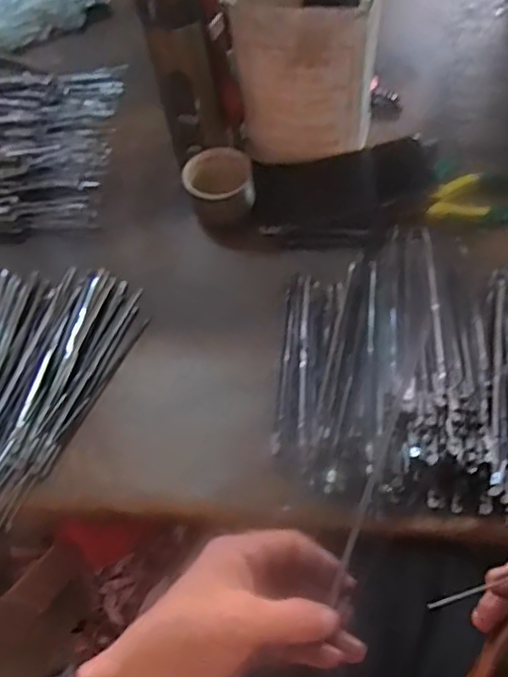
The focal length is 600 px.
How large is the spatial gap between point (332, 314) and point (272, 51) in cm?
22.2

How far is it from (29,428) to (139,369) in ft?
0.338

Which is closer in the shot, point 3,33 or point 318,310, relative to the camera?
point 318,310

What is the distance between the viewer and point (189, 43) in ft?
1.721

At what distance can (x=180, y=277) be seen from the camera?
589 mm

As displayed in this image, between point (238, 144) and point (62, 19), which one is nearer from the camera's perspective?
point (238, 144)

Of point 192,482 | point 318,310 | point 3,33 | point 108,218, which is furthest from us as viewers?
point 3,33

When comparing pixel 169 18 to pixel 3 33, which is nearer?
pixel 169 18

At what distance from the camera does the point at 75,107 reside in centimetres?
68.6

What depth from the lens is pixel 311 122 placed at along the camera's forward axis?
58.0 centimetres

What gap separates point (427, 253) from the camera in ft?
1.742

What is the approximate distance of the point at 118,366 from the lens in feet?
1.776

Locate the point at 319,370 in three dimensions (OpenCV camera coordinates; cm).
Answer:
(5.5, 2.7, 50.1)

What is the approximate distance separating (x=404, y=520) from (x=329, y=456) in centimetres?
7.4

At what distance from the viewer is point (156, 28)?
20.91 inches

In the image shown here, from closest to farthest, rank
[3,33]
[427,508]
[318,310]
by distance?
[427,508] → [318,310] → [3,33]

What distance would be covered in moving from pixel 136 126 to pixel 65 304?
0.756 feet

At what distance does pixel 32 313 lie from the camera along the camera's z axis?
56.9 cm

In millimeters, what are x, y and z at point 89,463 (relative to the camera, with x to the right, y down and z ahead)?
(-133, 102, 491)

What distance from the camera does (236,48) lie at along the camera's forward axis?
21.48 inches

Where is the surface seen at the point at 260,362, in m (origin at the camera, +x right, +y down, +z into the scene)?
(0.006, 0.022, 0.529)

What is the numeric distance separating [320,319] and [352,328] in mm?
34

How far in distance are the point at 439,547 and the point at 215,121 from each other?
16.58 inches
